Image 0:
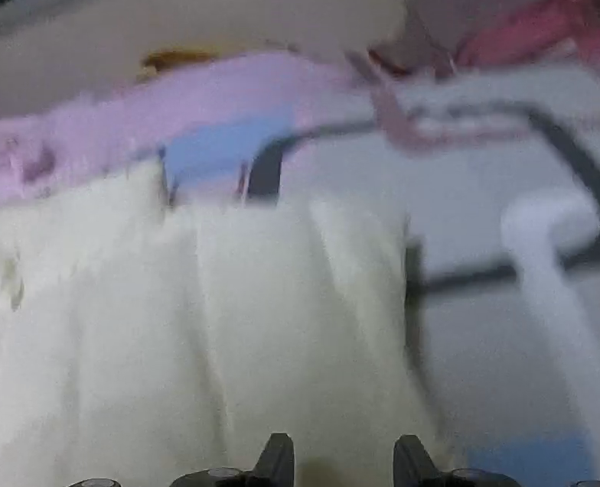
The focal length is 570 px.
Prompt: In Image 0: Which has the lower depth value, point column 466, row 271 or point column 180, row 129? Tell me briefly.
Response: Point column 466, row 271, by the look of it.

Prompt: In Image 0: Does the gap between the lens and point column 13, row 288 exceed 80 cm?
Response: no

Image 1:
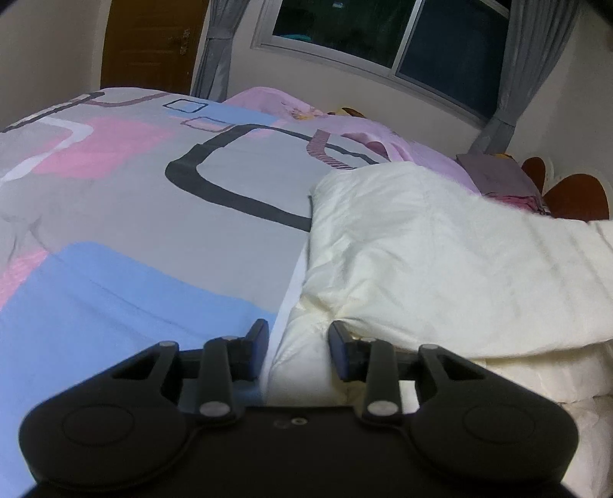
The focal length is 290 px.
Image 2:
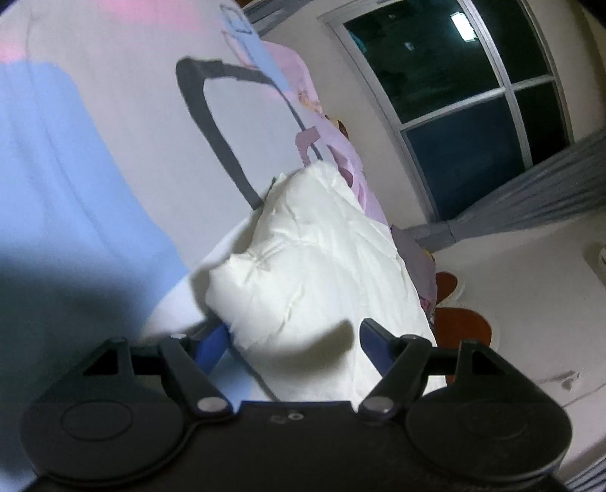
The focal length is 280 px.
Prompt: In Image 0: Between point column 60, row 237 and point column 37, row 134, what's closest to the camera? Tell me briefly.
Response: Point column 60, row 237, I think.

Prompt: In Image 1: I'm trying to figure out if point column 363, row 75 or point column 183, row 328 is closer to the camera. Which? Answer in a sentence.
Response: Point column 183, row 328 is nearer.

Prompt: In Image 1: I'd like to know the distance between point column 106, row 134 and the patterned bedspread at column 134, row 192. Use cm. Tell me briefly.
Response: ~16.3 cm

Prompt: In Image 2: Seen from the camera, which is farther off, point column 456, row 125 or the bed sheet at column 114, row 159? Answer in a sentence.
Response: Point column 456, row 125 is the farther one.

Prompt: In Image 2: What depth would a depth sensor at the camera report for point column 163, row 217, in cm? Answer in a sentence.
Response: The camera is 15.0 cm from point column 163, row 217.

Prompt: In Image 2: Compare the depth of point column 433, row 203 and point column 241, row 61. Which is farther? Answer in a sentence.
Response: My answer is point column 433, row 203.

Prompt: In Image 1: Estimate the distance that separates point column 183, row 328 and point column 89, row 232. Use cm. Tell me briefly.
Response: Somewhere around 11.0 cm.

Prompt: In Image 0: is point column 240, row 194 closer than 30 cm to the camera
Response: no

